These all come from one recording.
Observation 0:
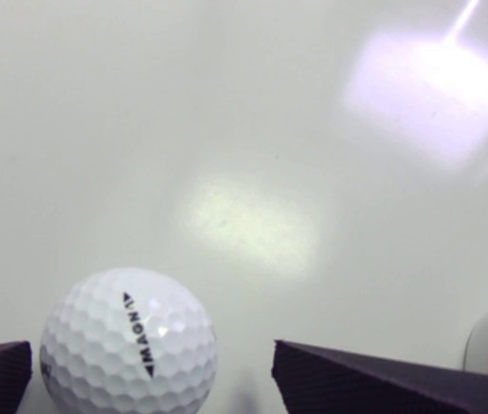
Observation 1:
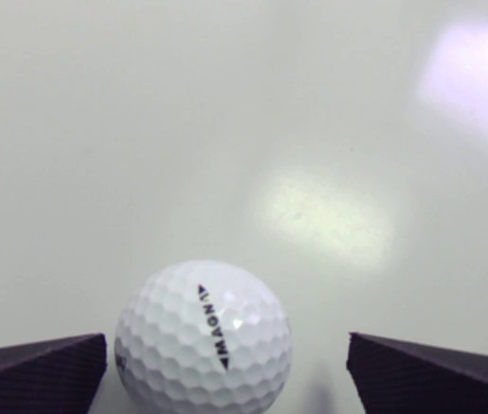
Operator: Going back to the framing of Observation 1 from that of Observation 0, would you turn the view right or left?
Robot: left
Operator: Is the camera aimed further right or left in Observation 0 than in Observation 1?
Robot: right
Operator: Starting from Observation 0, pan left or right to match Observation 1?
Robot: left
